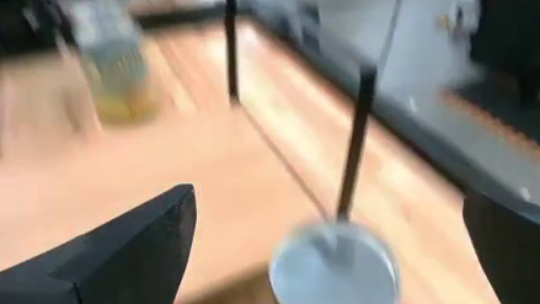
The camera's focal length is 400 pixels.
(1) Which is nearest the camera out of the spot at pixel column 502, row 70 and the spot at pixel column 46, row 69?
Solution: the spot at pixel column 46, row 69
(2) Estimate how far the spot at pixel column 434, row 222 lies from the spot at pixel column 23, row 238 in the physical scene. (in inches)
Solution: around 13 inches
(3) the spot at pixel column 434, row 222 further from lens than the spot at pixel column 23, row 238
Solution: yes
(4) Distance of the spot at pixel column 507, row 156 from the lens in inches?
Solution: around 64 inches
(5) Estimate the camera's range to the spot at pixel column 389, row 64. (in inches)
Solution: around 89 inches
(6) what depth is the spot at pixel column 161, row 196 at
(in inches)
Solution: around 4 inches
